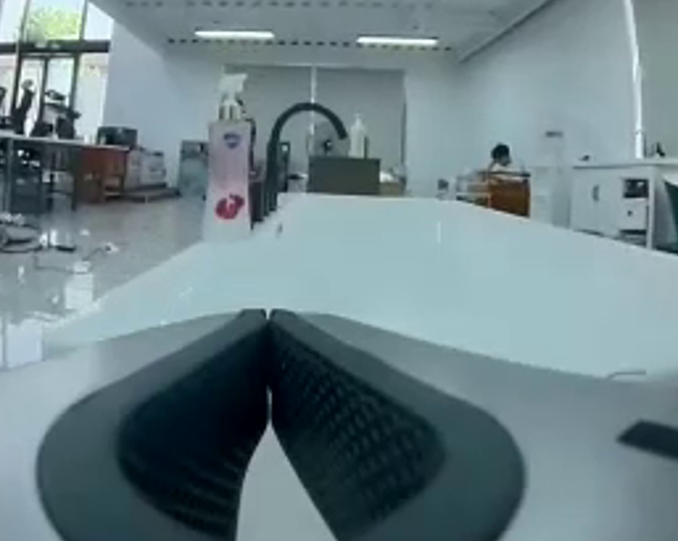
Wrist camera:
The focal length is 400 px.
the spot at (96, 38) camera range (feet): 12.9
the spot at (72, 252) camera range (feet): 8.0
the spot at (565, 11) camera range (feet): 12.1
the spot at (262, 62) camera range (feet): 15.2
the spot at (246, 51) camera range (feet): 14.9
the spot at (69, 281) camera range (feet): 6.4
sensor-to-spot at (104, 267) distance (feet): 7.5
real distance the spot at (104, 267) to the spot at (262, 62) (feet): 11.9
